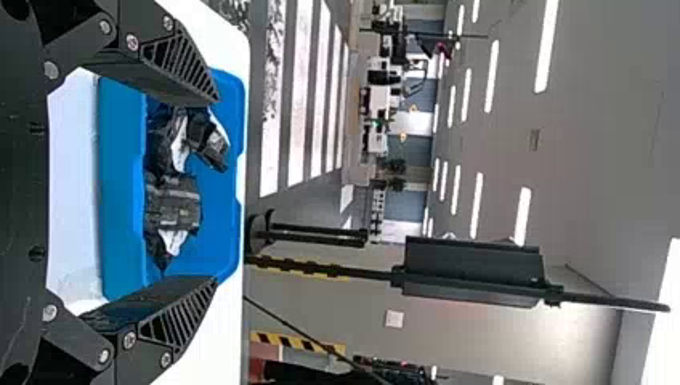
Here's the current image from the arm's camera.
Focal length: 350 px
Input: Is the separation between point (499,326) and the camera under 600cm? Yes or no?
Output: yes
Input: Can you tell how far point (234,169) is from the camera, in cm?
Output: 57cm
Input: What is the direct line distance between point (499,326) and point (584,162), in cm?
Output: 173cm
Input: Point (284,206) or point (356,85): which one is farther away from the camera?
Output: point (356,85)
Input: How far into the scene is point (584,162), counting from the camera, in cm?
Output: 311cm
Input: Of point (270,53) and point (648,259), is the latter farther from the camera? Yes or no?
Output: no
